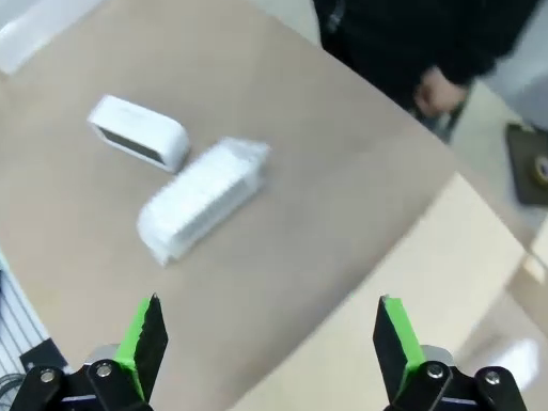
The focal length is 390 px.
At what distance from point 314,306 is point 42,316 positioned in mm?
379

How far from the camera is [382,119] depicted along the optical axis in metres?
0.547

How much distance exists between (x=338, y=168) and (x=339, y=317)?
23.9 cm

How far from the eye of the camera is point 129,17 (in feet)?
2.084

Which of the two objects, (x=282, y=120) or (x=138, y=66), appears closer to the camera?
(x=282, y=120)

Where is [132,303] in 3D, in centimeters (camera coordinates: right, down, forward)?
(-18.2, 12.9, 47.2)

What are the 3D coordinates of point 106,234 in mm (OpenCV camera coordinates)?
(-233, 41, 504)

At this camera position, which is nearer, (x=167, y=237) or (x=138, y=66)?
(x=167, y=237)

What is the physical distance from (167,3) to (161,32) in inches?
3.07

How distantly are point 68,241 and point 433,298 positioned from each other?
18.72 inches

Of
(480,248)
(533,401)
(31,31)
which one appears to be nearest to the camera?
(480,248)

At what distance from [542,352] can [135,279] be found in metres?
0.575

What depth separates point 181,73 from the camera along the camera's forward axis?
585mm

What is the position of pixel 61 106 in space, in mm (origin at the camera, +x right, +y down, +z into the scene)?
(-361, -169, 578)

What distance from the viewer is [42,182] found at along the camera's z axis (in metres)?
0.535

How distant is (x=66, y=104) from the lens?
57.9cm

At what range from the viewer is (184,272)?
48.5 centimetres

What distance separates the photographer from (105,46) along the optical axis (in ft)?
2.020

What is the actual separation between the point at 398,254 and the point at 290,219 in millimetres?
177

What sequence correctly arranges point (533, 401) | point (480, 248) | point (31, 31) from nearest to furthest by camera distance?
point (480, 248) < point (533, 401) < point (31, 31)

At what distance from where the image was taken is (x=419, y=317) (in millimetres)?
346

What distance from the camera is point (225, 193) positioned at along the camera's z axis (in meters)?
0.447
